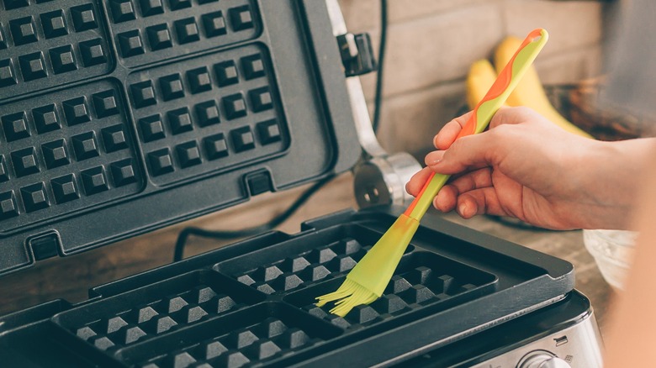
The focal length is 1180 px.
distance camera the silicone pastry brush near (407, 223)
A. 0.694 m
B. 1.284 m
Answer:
A. 0.694 m
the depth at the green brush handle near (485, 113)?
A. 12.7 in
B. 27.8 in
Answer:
B. 27.8 in
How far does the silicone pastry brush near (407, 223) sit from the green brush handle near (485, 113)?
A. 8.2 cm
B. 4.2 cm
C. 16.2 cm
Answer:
A. 8.2 cm
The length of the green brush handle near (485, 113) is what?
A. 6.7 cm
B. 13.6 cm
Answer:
B. 13.6 cm
